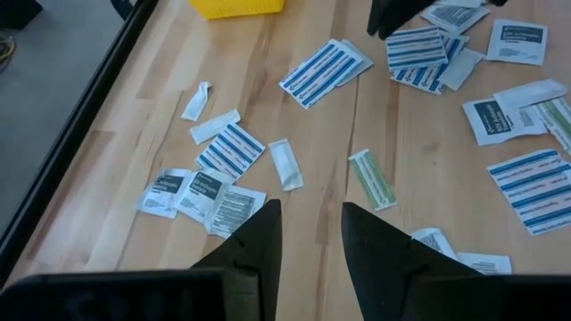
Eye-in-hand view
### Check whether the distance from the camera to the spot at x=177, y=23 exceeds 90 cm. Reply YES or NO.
NO

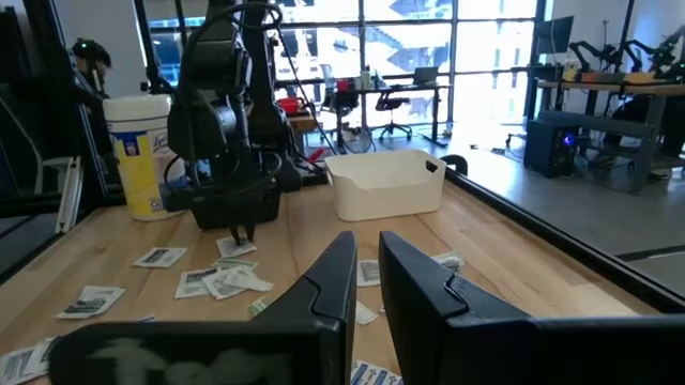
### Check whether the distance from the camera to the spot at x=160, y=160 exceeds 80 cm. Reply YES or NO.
NO

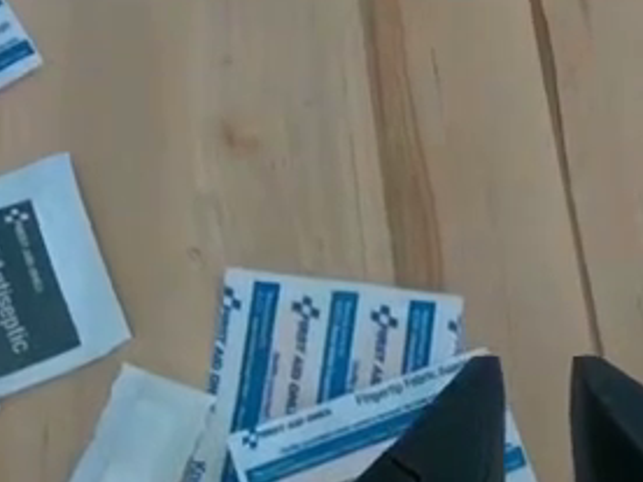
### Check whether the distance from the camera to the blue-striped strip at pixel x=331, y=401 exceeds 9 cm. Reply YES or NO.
YES

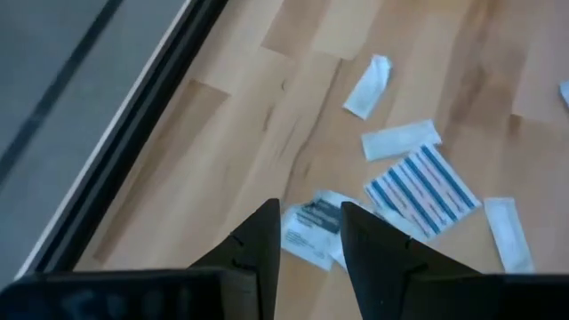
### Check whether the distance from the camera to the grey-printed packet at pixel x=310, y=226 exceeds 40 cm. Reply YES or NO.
NO

